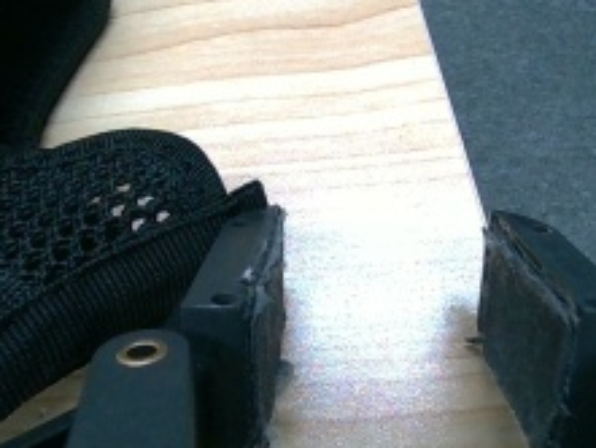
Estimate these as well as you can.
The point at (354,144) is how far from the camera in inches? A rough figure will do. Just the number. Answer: 5
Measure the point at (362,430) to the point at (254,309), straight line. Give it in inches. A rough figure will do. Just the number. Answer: 2
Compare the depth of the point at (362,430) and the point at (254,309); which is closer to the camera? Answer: point at (254,309)
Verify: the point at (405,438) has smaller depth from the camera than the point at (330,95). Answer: yes
